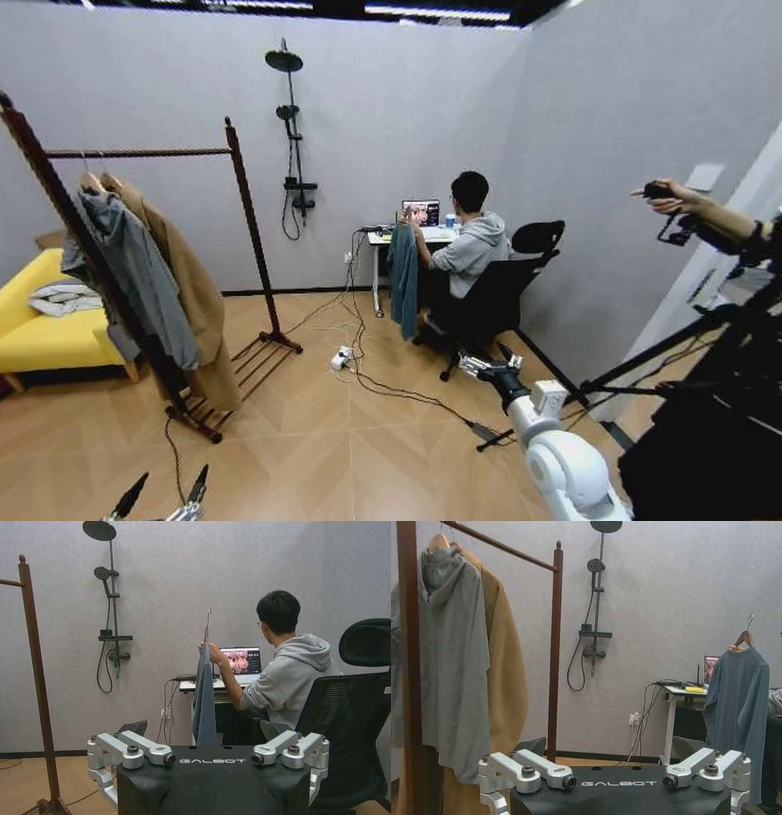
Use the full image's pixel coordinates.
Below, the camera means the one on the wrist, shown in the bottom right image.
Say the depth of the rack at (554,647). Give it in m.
1.475m
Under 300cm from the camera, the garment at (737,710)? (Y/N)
Y
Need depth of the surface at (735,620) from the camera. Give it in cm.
228.3cm
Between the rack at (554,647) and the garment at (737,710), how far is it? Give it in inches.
37.4in
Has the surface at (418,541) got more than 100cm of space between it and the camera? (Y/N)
Y
